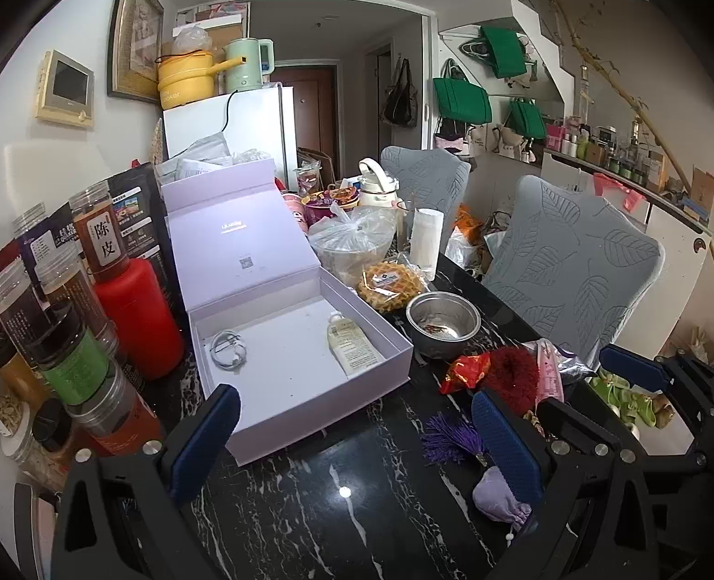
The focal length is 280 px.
Comparing the spot at pixel (488, 526) and the spot at pixel (255, 270), the smaller distance from the camera belongs to the spot at pixel (488, 526).
As far as I can tell, the spot at pixel (224, 362) is 331 millimetres from the camera.
The picture puts the spot at pixel (467, 214) at a depth of 2061 millimetres.
